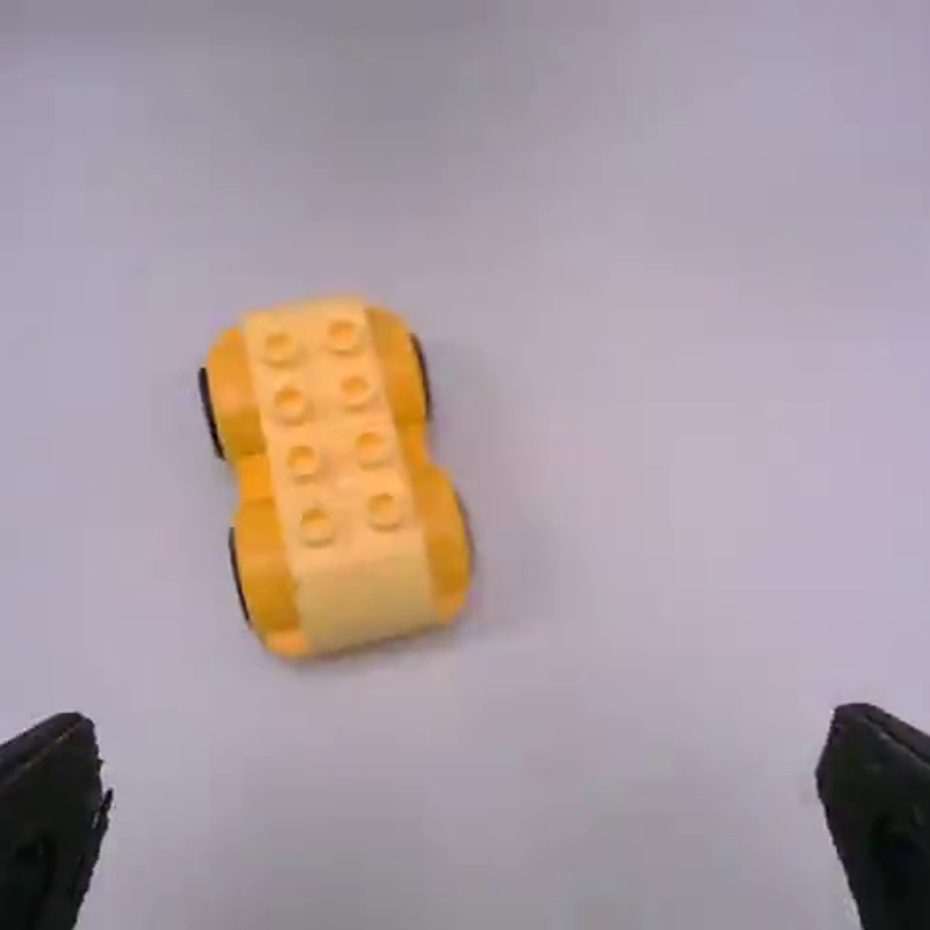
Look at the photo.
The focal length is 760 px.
**Question:** Width of the car at column 332, row 456 please. [centimetres]
**Answer:** 4.9cm

**Question:** What's the biggest dimension of the car at column 332, row 456? [centimetres]
**Answer:** 9.0cm

